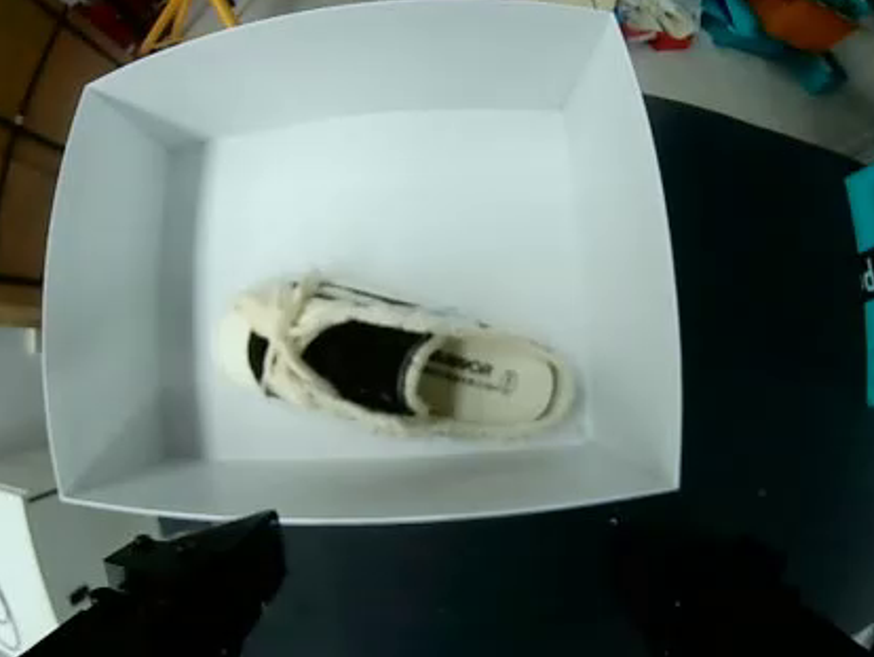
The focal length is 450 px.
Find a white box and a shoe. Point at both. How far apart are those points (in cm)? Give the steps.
White box: at (440, 153), depth ≈ 34.0 cm
Shoe: at (389, 364), depth ≈ 27.5 cm
Offset across the image ≈ 17.9 cm
Depth offset = 34.0 - 27.5 = 6.5 cm
Straight-line distance = sqrt(offset across the image^2 + depth offset^2) = sqrt(17.9^2 + 6.5^2) = 19.0 cm
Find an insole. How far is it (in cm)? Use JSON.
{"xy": [478, 379], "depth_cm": 31.7}
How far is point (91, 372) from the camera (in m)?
0.246
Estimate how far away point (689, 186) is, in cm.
34.9
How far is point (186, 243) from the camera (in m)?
0.335
